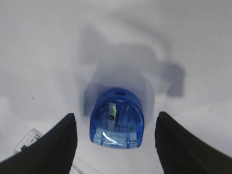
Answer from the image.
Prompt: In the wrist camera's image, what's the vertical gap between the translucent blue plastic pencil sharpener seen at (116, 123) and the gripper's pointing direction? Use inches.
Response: 0.1 inches down

